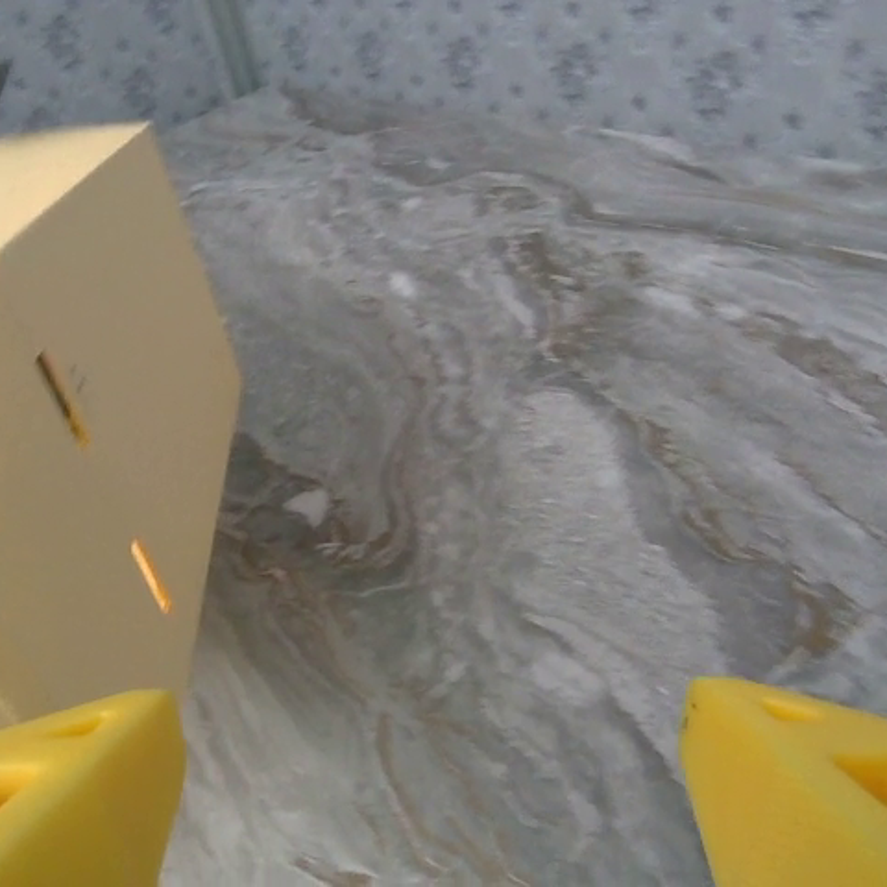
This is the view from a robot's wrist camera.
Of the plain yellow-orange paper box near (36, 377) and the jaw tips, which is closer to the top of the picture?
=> The plain yellow-orange paper box near (36, 377).
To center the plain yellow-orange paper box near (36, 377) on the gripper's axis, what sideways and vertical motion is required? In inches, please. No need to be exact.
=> Left: 3 in / up: 1 in.
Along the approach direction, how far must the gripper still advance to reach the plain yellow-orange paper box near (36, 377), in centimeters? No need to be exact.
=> 6 cm.
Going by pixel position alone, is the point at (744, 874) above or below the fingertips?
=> Below.
